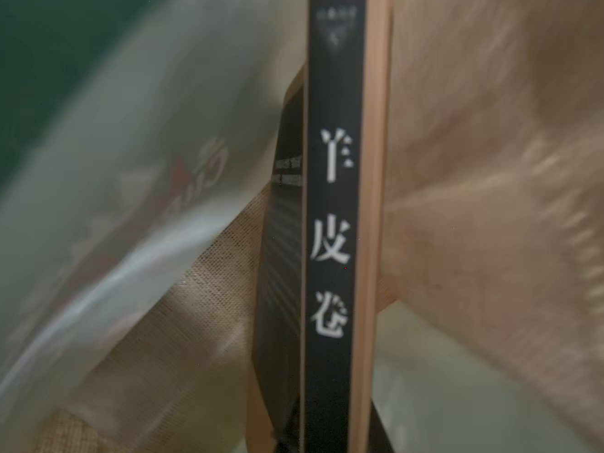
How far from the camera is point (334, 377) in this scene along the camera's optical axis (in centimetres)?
6.5

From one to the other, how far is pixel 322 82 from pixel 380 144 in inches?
0.60

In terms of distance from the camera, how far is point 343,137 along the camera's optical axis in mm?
58

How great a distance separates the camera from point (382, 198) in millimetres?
59

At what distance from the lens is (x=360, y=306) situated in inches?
2.46

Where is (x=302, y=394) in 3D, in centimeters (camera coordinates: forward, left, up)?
(6.6, 0.0, -3.4)

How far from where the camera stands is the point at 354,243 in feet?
0.20

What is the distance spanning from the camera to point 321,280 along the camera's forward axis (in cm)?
6.3

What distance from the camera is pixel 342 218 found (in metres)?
0.06

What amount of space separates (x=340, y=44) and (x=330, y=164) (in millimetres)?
20

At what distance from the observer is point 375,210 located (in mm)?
59

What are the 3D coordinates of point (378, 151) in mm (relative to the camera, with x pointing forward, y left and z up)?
(57, -15, 13)

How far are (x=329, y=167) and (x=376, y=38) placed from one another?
0.076 ft

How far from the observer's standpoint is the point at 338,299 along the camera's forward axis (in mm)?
63

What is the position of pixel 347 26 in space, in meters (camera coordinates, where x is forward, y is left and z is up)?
(0.055, -0.008, 0.034)
